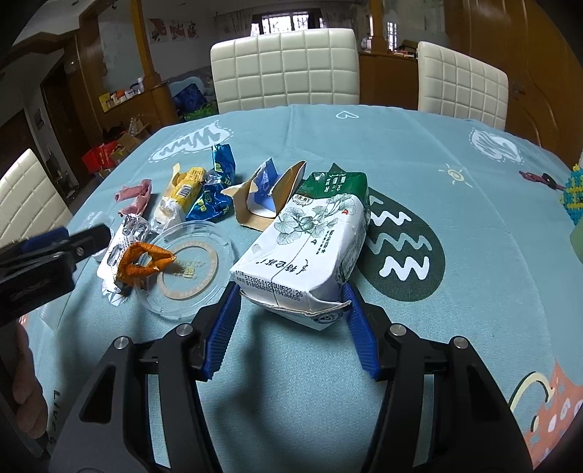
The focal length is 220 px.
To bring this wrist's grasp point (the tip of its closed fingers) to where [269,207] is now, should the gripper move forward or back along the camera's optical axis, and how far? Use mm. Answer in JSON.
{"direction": "forward", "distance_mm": 67}

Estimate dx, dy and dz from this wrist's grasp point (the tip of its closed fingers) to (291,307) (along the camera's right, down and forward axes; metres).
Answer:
(-0.001, -0.002, -0.028)

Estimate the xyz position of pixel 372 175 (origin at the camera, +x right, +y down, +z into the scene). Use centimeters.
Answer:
(8.8, -6.3, 22.5)

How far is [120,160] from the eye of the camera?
1.695 m

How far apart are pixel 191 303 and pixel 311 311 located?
92mm

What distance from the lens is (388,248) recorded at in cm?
15.8

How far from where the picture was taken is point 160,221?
19.0 centimetres

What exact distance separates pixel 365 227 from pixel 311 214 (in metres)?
0.038

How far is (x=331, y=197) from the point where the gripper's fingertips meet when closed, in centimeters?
6.6

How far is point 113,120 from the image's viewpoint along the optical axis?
161.5 centimetres

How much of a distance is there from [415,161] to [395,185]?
70mm

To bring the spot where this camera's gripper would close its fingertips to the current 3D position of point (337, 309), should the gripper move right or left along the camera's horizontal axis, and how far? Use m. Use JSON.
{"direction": "right", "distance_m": 0.020}

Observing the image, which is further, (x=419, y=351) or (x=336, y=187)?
(x=336, y=187)

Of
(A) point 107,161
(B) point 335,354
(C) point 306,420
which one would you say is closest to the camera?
(C) point 306,420

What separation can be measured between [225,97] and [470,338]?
26.72 inches

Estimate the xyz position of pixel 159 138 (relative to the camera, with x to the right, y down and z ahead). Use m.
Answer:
(-0.302, -0.218, 0.421)

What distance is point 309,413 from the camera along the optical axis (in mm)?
90

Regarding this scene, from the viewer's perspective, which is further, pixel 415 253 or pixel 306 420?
pixel 415 253

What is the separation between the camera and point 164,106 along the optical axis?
5.341ft

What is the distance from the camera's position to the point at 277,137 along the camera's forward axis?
0.311m

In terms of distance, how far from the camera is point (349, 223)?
12.1 cm

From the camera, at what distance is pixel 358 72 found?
446mm

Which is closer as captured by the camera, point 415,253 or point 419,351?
point 419,351

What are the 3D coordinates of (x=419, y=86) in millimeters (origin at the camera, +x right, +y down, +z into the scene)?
(374, -427, 469)

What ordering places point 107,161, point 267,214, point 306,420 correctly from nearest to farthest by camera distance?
point 306,420 < point 267,214 < point 107,161

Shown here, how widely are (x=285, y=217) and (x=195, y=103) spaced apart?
8.841 feet

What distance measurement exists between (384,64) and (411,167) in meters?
1.674
